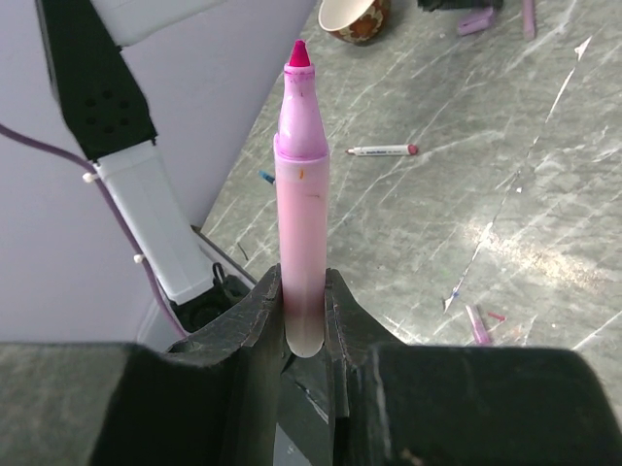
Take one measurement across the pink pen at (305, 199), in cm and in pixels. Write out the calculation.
Physical span ≈ 1.4 cm
Opposite edges: (277, 199), (327, 199)
Span in the image = 327 − 277 = 50 px
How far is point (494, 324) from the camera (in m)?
0.366
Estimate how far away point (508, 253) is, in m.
0.376
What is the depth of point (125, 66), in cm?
29.3
